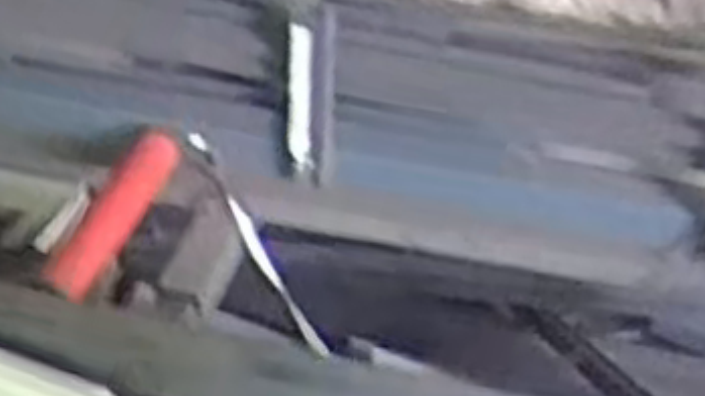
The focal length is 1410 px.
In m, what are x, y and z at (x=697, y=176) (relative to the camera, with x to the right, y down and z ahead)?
(0.269, -0.017, 1.106)

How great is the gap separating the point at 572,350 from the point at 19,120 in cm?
65.6

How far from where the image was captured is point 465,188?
1.14 meters

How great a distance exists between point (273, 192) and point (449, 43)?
0.22 metres

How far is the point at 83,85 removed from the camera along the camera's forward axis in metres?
1.23

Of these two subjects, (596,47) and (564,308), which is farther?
(564,308)

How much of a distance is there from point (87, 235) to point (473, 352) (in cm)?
49.4

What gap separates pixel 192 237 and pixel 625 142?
0.41 meters

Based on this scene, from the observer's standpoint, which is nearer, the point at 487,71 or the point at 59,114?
the point at 487,71

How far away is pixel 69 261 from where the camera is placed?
1.27m

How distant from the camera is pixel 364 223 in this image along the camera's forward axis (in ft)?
4.05

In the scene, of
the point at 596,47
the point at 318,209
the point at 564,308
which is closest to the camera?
the point at 596,47

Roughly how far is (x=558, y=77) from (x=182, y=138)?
33.2cm

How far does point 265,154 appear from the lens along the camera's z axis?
3.952 ft

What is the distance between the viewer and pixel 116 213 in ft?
4.13

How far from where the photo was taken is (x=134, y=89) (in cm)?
122.6

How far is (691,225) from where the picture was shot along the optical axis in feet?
3.66

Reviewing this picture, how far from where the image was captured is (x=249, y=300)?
1.37 metres

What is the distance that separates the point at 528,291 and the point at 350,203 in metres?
0.39

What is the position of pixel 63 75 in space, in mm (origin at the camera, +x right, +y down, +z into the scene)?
(-253, -107, 1226)

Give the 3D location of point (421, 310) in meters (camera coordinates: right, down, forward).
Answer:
(0.074, 0.121, 1.528)

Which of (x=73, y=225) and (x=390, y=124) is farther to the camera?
(x=73, y=225)

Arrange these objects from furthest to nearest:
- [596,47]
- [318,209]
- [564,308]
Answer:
[564,308]
[318,209]
[596,47]
